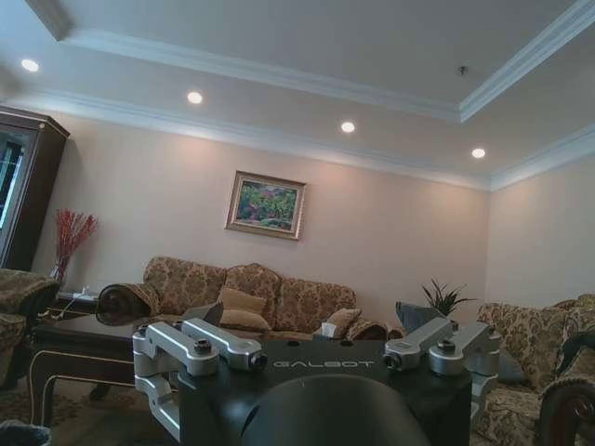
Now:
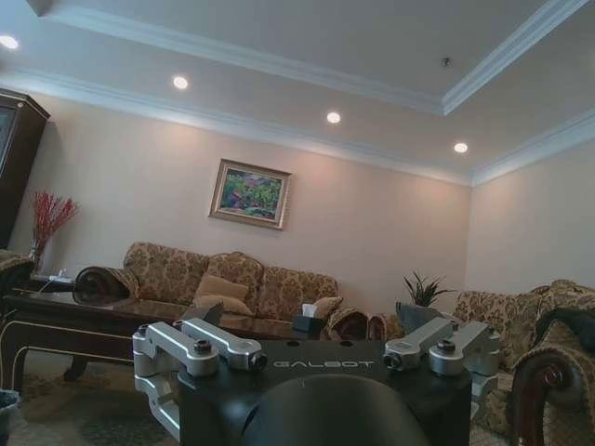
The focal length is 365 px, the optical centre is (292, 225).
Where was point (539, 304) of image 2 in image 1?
[565, 320]
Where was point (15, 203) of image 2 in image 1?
[39, 221]
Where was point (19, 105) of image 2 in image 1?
[41, 126]
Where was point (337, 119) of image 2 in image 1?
[352, 128]
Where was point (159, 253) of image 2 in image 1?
[178, 267]
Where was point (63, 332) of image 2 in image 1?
[89, 360]
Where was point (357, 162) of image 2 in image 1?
[372, 170]
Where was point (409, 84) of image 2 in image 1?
[424, 92]
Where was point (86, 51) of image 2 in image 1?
[104, 71]
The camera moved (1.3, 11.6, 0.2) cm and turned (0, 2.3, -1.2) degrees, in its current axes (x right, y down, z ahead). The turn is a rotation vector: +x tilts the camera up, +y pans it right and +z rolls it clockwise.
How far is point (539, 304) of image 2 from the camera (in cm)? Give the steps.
Same point in image 1: (565, 320)
Lens distortion: small
Corrected for the turn = (565, 320) rotated by (0, -2.3, 1.2) degrees = (541, 323)
Disparity in y = 323 − 304 = 19 px
Pixels from centre = 323 − 225 = 98 px
Depth = (focal length × move down − pixels from centre × move ahead) ÷ disparity = (365 × 11.6 − 98 × 0.2) ÷ 19 = (4234 − 19.6) ÷ 19 = 4214.4 ÷ 19 = 221.8 cm
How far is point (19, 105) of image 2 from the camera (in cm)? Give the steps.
Same point in image 1: (41, 126)
Lens distortion: small
Corrected for the turn = (41, 126) rotated by (0, -2.3, 1.2) degrees = (21, 118)
Disparity in y = 118 − 105 = 13 px
Pixels from centre = 118 − 225 = -107 px
Depth = (focal length × move down − pixels from centre × move ahead) ÷ disparity = (365 × 11.6 − (-107) × 0.2) ÷ 13 = (4234 − (-21.4)) ÷ 13 = 4255.4 ÷ 13 = 327.3 cm
